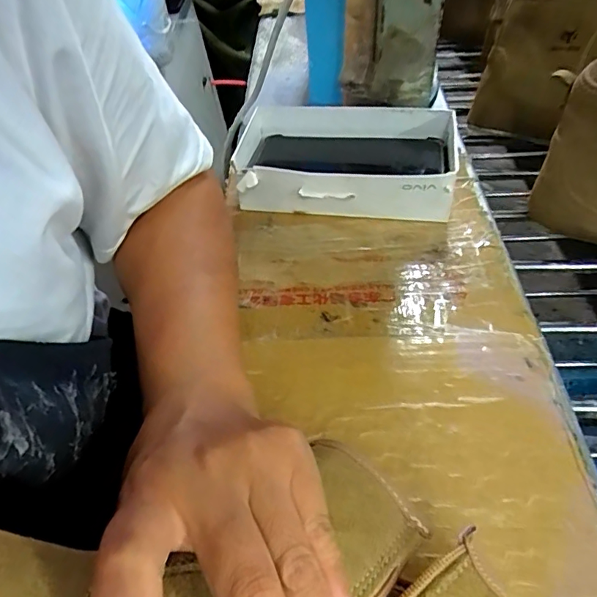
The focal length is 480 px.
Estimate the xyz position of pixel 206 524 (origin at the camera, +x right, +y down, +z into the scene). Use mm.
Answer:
(-30, 73, 157)

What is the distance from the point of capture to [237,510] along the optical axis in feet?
0.534

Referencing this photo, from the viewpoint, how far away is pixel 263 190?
1.367ft

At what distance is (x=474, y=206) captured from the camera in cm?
42.3

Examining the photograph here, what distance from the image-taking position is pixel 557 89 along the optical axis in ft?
1.466

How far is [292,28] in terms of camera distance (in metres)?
0.692

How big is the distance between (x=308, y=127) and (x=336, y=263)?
0.507 ft

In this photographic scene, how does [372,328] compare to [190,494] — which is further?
[372,328]

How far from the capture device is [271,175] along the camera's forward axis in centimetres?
39.9

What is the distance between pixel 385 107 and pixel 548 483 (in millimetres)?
333

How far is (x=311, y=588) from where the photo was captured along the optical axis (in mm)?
158

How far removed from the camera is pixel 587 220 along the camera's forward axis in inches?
15.83

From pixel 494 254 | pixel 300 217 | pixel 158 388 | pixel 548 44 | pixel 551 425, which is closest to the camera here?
pixel 158 388

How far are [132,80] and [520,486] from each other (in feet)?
0.968

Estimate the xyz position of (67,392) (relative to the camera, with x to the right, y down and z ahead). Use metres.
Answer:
(-0.107, 0.043, 0.224)

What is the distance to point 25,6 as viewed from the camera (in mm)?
177

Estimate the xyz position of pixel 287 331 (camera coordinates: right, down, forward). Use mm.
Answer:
(-8, 23, 343)

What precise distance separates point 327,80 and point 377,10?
9.6 cm

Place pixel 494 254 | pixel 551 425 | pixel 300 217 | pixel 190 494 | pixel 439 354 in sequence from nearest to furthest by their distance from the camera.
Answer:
pixel 190 494 < pixel 551 425 < pixel 439 354 < pixel 494 254 < pixel 300 217

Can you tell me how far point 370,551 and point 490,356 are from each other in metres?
0.169

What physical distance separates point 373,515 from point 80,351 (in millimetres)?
159

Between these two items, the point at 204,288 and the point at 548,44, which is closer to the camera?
the point at 204,288

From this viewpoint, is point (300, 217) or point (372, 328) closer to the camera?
point (372, 328)
